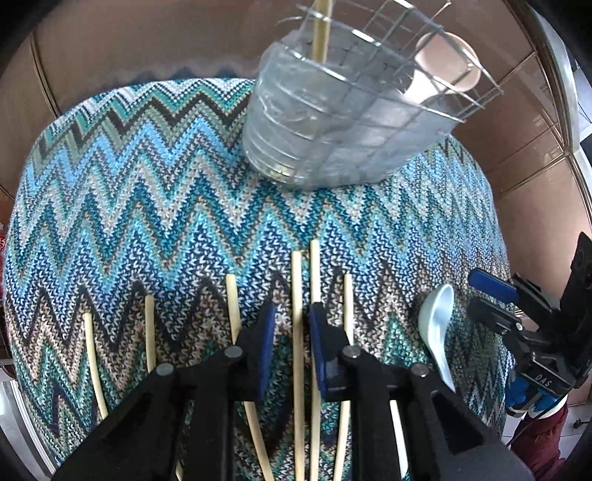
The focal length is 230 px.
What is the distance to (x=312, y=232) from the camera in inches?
5.80

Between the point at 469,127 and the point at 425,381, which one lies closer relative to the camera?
the point at 425,381

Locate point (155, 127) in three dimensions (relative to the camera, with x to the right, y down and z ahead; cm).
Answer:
(-10.7, -9.4, 13.4)

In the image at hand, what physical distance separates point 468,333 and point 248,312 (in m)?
0.220

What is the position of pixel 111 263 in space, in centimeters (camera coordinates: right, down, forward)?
(-10.8, 0.8, 10.3)

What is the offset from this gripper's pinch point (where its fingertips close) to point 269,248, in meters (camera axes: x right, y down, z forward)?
(-0.014, -0.035, 0.006)

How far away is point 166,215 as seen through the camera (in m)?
0.122

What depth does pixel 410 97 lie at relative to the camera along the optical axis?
3.05 inches

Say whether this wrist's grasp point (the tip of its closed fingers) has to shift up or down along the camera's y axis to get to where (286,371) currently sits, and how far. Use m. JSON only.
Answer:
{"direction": "down", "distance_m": 0.036}

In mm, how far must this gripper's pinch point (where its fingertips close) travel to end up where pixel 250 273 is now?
32

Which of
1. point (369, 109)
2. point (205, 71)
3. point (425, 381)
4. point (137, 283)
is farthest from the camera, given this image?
point (205, 71)

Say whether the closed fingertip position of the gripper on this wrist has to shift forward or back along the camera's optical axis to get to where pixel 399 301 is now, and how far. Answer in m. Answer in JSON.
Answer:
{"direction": "forward", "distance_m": 0.023}

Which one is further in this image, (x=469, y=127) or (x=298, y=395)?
(x=469, y=127)

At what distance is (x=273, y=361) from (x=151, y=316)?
0.072m

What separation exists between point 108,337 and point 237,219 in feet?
0.357

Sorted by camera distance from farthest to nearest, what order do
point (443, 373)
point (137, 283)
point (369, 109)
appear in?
point (443, 373) > point (137, 283) > point (369, 109)

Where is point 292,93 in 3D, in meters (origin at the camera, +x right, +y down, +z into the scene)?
(0.000, -0.065, 0.080)

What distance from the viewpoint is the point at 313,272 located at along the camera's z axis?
138 millimetres

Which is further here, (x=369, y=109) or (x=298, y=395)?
(x=298, y=395)

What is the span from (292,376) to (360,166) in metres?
0.138

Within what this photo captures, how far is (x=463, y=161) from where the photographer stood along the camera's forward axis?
24.5cm

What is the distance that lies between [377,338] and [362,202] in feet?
0.335

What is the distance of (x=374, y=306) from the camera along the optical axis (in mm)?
147

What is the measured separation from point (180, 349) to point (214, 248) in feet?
0.203

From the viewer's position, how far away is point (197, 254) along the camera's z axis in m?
0.122

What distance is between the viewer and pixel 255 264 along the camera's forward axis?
13.1cm

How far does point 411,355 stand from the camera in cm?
14.5
